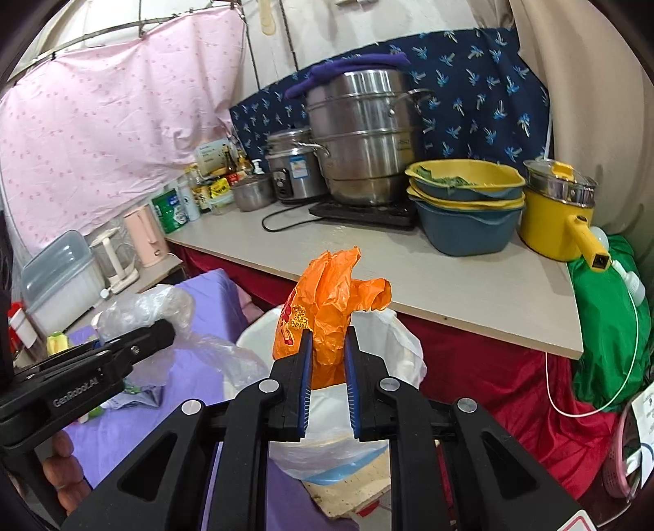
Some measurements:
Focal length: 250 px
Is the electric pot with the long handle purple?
No, it's yellow

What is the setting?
A cluttered home kitchen area with cookware on a pale countertop.

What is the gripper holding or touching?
An orange plastic bag

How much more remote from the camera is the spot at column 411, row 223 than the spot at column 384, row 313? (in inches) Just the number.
5.9

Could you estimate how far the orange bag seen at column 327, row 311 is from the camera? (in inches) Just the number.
4.7

